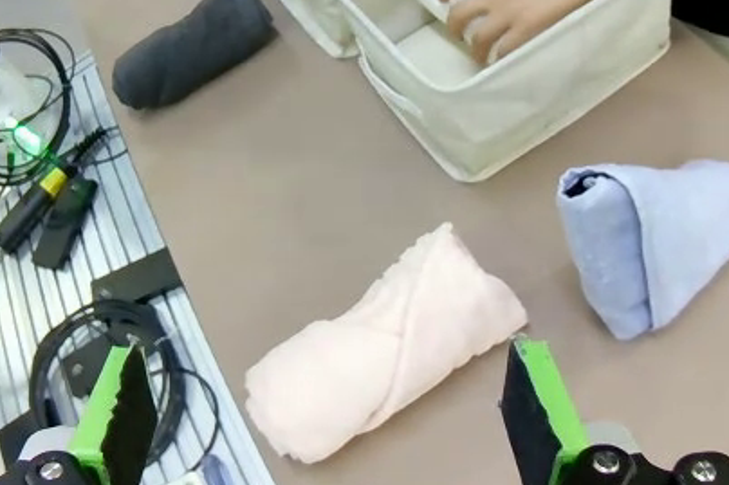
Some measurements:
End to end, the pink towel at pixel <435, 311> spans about 0.207 m.
